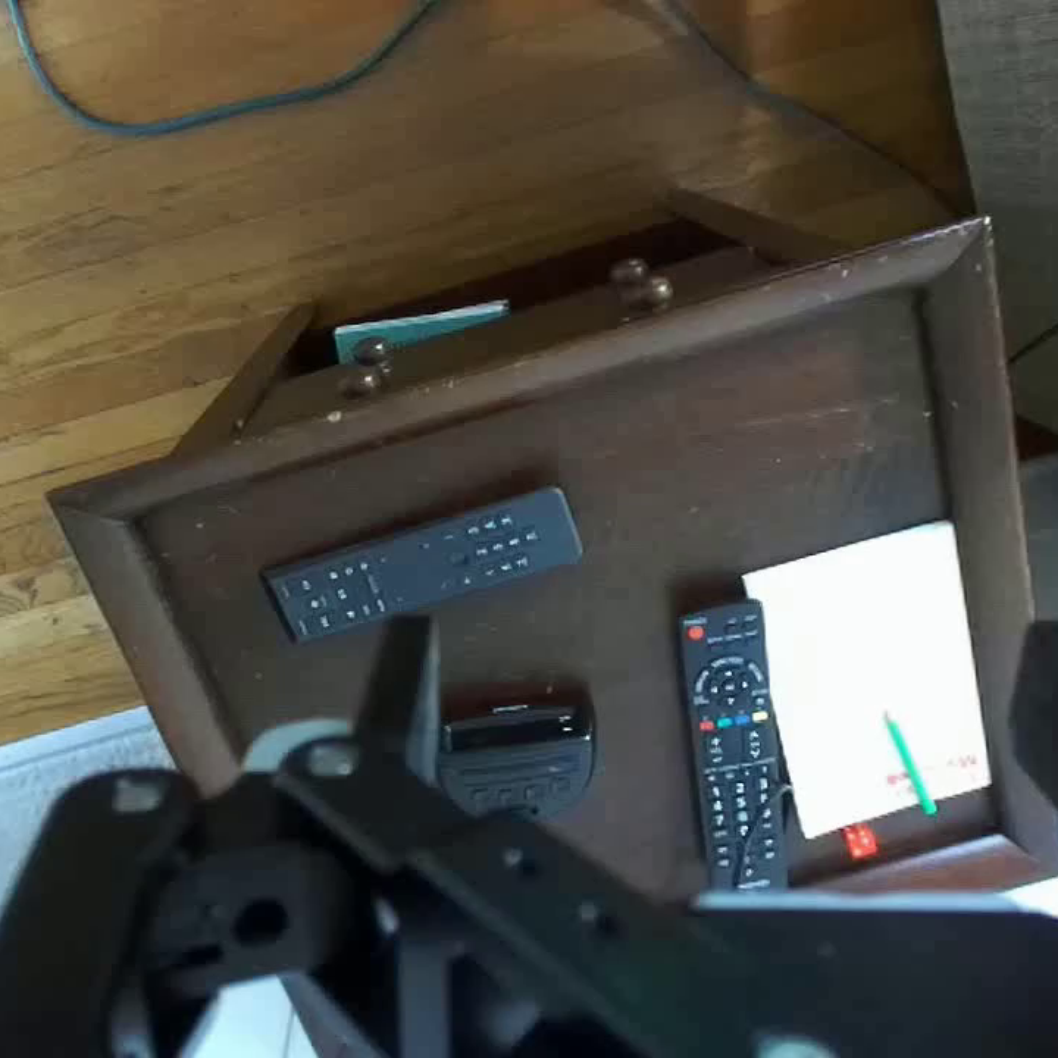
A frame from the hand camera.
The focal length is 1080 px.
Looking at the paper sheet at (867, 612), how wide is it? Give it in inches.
About 4.8 in
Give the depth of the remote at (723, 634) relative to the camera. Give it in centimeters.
About 63.2 cm
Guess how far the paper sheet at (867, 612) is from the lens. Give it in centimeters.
About 64.6 cm
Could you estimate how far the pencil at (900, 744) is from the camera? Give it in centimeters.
About 67.4 cm
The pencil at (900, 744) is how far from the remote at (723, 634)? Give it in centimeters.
About 14.5 cm
